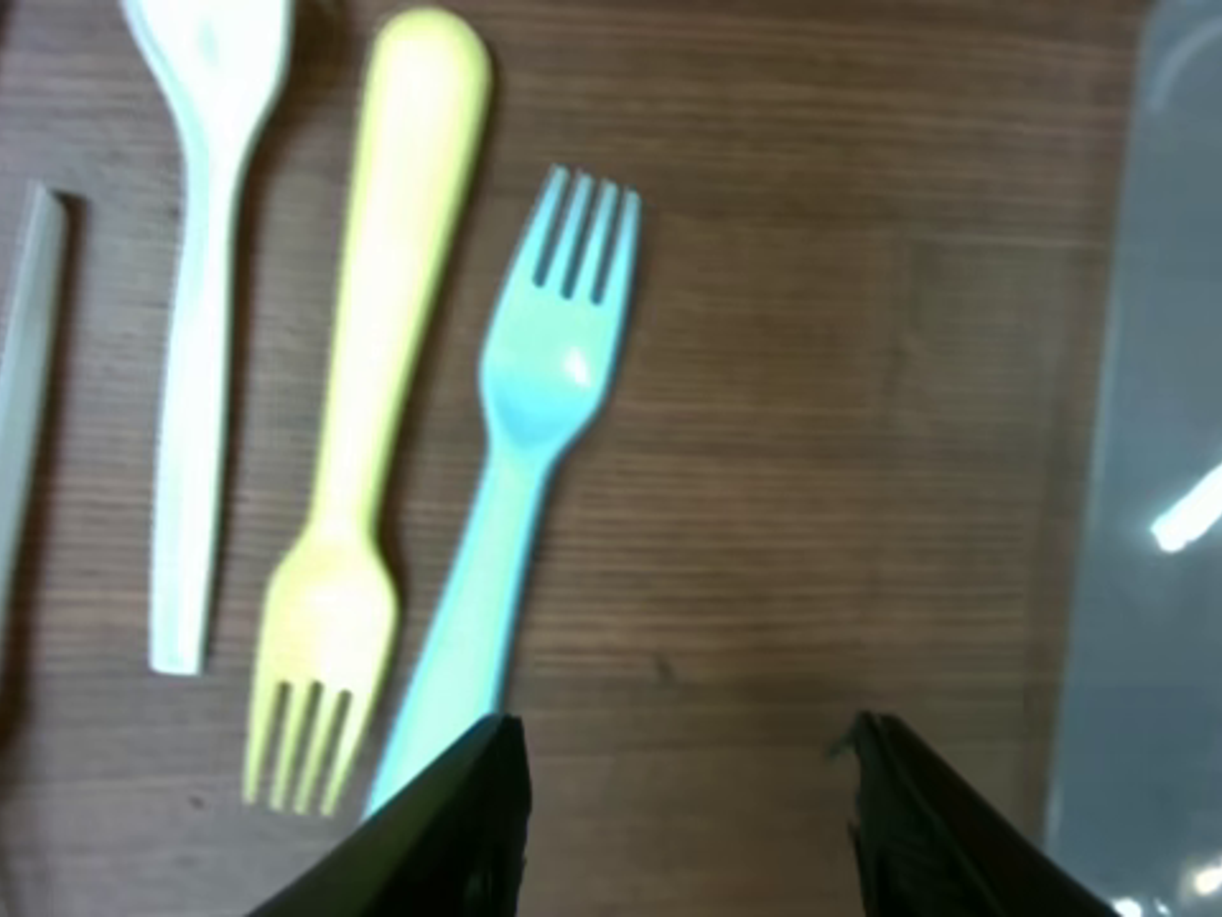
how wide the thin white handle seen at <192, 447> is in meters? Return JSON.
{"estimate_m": 0.012}
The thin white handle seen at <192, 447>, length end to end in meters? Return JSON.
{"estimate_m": 0.104}
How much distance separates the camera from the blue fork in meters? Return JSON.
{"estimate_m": 0.172}
